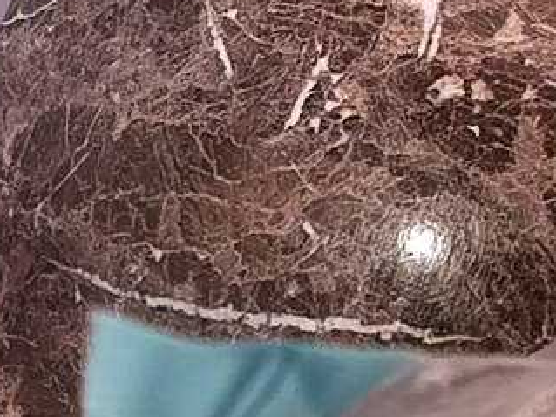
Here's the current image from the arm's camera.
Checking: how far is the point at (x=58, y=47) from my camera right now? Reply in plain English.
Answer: Maybe 0.445m.
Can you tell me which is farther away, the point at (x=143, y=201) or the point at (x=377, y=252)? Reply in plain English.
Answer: Looks like the point at (x=143, y=201).
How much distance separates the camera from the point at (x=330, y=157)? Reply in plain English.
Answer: The point at (x=330, y=157) sits about 0.258m away.
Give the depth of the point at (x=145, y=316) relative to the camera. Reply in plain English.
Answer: Its depth is about 0.302m.
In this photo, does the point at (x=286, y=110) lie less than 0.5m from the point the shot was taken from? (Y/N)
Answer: Y
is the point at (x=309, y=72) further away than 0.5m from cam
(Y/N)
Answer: N
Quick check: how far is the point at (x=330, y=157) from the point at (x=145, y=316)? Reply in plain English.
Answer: Somewhere around 0.128m.
